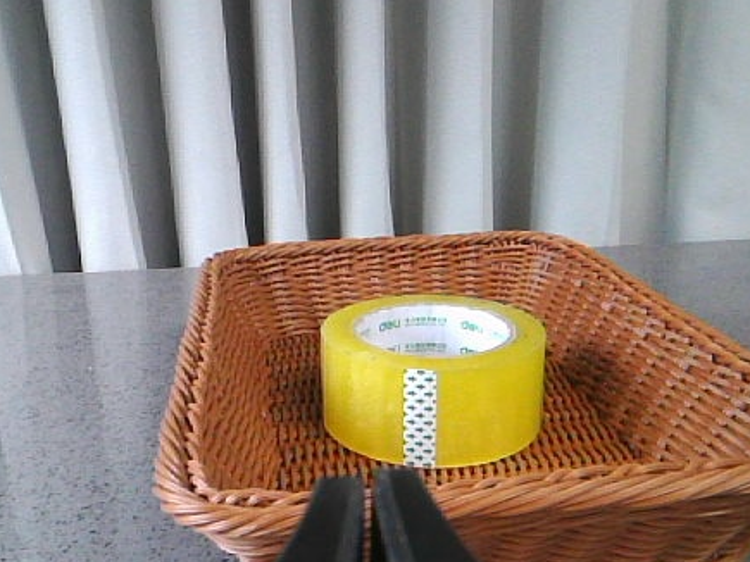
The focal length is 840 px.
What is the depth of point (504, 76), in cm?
74.6
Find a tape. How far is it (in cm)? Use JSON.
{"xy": [433, 376], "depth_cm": 36.4}
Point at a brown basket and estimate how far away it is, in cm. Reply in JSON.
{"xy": [678, 445], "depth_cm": 37.1}
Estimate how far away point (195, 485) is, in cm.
25.9
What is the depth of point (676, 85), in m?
0.772
